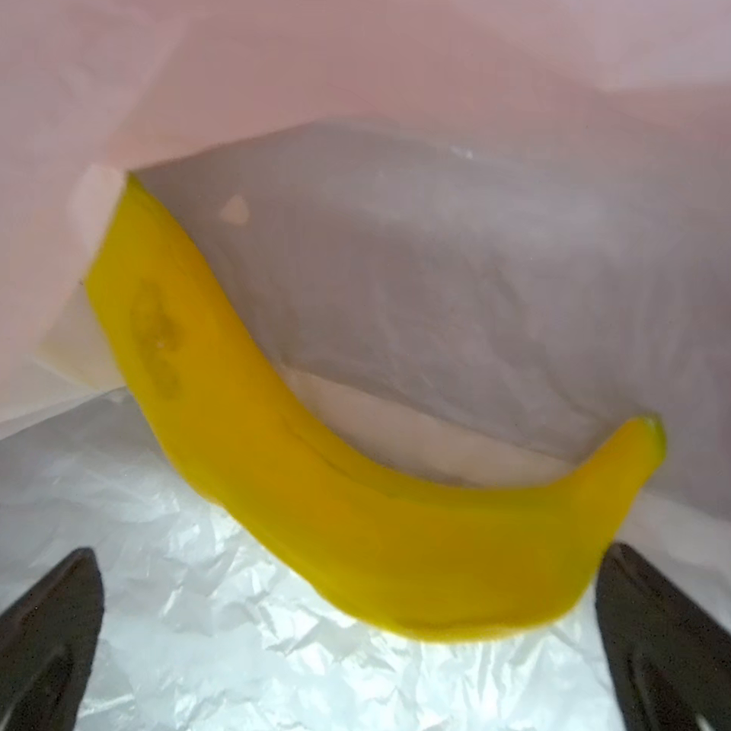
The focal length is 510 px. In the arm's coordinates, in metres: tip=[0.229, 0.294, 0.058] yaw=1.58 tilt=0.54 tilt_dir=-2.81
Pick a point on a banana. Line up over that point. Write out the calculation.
Banana: at (450, 563)
Going straight down, the gripper lands at: (365, 526)
Error right in the image ≈ 0.020 m
Error up in the image ≈ -0.007 m
Image right, in the arm's axes = (cos(yaw), sin(yaw)) = (cos(1.58), sin(1.58)) = (-0.009, 1.000)
Image up, in the arm's axes = (-sin(yaw), cos(yaw)) = (-1.000, -0.009)
Move = error right × image right + error up × image up = 0.020 × (-0.009, 1.000) + (-0.007) × (-1.000, -0.009) = (0.007, 0.020) m
New position = tip + move = (0.229, 0.294) + (0.007, 0.020) = (0.236, 0.314) m
Distance to move = √(0.007² + 0.020²) = 0.021 m
Lined up already (within 0.02 m)? 0.021 ≥ 0.02, so no
